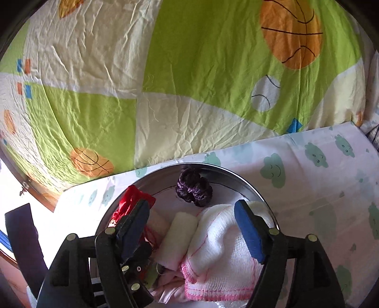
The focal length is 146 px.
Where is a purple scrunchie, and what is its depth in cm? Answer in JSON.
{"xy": [194, 189], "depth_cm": 20.1}
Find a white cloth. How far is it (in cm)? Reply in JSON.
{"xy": [213, 242], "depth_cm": 11.9}
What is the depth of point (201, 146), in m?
0.323
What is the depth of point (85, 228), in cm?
29.4
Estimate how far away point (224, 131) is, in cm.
28.7
